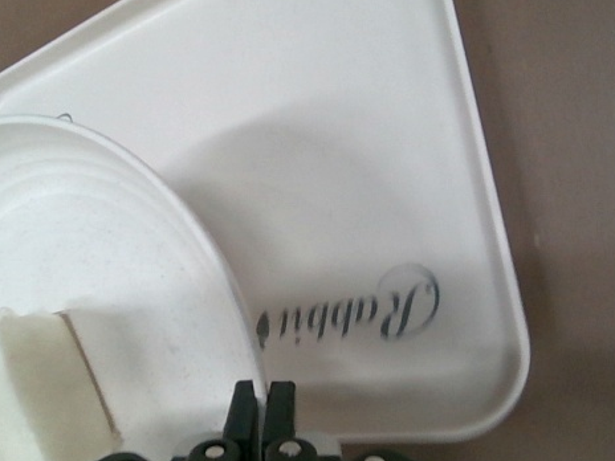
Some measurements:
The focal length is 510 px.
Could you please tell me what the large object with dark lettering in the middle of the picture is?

It is a white rectangular tray with rounded corners.

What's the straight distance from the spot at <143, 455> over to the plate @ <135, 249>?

Best guess: 7.6 cm.

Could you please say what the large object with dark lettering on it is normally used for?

Carrying or serving food and dishes.

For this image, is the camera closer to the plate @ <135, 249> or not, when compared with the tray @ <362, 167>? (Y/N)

Y

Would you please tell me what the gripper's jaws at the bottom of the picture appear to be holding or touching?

The jaws appear to be at the rim of the round white plate.

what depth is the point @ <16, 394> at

16.7 cm from the camera.

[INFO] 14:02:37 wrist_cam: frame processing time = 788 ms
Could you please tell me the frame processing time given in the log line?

The frame processing time is 788 ms.

